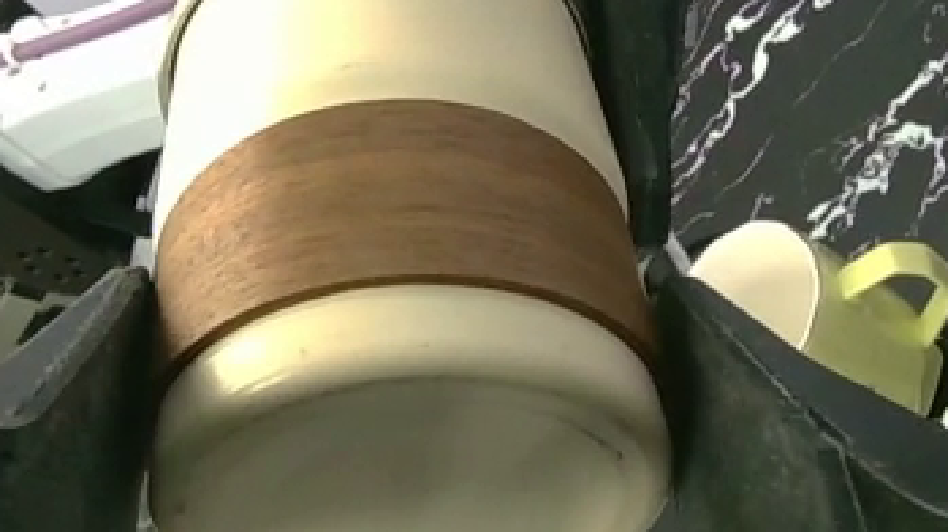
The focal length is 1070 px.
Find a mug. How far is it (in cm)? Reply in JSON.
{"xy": [832, 308], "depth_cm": 44.8}
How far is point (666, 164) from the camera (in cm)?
17.0
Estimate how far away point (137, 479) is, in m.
0.119
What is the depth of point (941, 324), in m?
0.466
